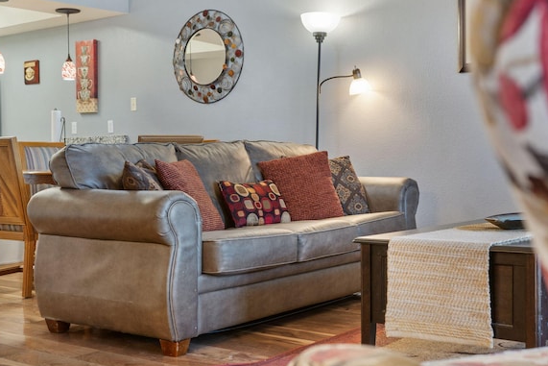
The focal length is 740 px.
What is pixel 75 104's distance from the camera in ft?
23.1

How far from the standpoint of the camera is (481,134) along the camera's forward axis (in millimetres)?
4646

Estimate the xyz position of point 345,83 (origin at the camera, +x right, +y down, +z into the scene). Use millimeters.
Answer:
(508, -714, 5250)

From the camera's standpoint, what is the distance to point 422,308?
2.55 metres

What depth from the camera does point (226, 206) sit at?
390cm

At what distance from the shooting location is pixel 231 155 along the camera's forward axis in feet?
13.6

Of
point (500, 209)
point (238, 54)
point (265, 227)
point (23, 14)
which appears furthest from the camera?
point (23, 14)

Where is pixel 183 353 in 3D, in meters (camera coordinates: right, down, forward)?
(-0.37, 0.70, 3.02)

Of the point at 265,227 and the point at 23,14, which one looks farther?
the point at 23,14

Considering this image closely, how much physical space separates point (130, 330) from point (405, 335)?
1.20 metres

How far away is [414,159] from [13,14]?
4.60 metres

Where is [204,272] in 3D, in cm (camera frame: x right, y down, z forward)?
(-29, 37, 308)

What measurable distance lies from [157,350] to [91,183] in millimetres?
819

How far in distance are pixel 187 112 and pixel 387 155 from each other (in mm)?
1892

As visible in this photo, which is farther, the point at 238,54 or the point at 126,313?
the point at 238,54

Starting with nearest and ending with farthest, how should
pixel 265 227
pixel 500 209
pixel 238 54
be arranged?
pixel 265 227 < pixel 500 209 < pixel 238 54

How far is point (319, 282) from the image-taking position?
147 inches

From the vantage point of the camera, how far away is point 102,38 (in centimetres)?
674

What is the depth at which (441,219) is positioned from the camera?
4833mm

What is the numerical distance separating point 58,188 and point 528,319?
2165mm

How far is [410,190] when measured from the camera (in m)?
4.40

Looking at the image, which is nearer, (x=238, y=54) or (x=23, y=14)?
(x=238, y=54)

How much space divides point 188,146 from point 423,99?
1.74 meters
